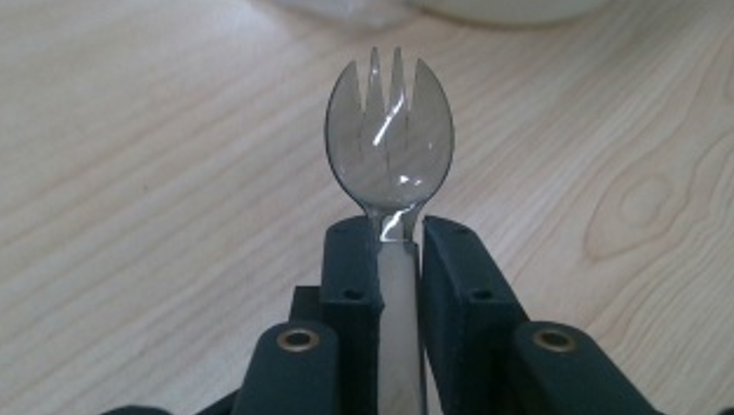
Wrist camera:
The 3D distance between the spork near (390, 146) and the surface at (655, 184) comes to 11 centimeters.
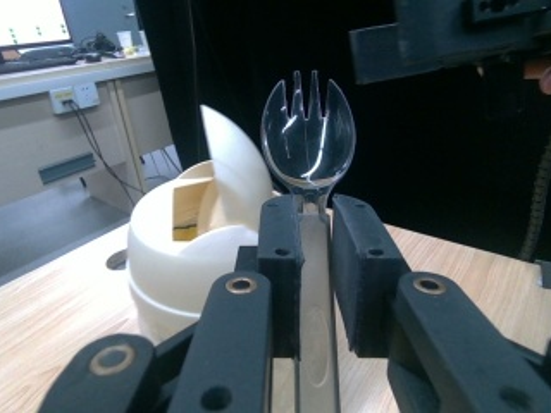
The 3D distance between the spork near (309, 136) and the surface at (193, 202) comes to 16 centimeters.
